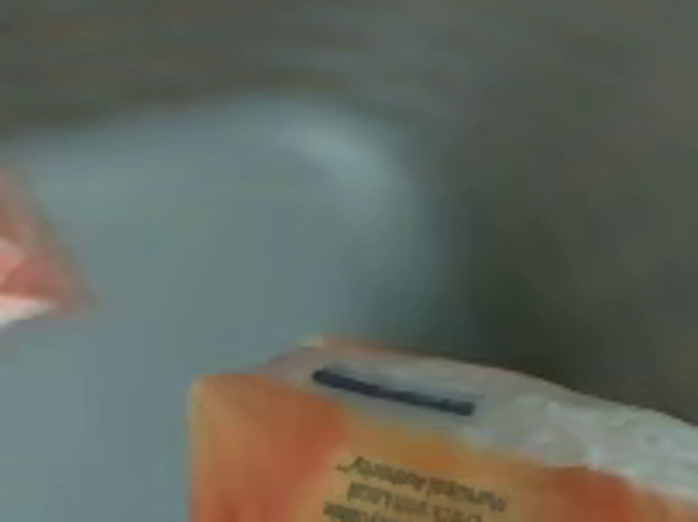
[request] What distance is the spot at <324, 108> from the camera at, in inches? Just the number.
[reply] 16.7
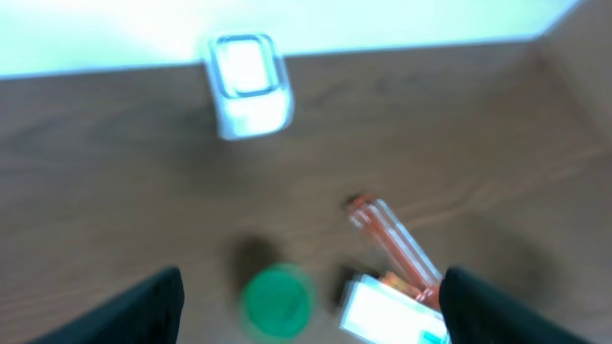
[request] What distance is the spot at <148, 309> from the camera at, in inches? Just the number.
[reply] 3.1
